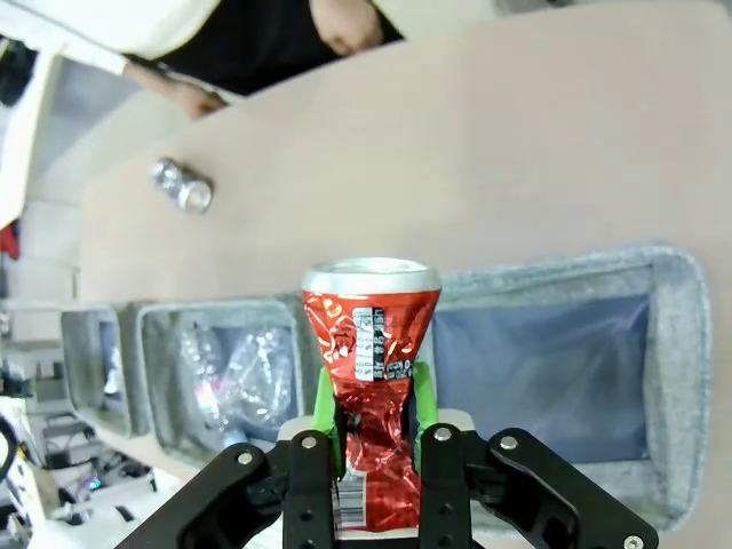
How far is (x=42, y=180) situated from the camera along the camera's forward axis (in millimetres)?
3209

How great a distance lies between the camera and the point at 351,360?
0.123 meters

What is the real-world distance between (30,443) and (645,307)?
96.94 inches

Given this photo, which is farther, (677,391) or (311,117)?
(311,117)

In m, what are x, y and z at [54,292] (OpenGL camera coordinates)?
(-2.725, -0.061, -2.973)

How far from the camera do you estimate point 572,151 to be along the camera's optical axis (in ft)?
1.128

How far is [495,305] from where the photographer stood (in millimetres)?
370

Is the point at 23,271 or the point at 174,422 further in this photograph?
the point at 23,271

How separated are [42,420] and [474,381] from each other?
221.6 centimetres

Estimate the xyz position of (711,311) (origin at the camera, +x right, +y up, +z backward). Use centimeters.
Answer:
(31.2, -2.4, -27.9)

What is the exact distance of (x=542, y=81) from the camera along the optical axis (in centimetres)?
35.4

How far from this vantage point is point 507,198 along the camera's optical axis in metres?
0.376

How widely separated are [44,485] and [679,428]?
2.572 meters

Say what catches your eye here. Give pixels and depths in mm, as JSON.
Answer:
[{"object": "can", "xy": [368, 334], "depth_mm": 122}]

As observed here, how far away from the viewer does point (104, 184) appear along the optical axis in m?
0.758

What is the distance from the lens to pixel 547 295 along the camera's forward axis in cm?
34.5

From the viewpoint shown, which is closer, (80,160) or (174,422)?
(174,422)

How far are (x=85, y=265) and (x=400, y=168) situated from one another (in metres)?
0.768
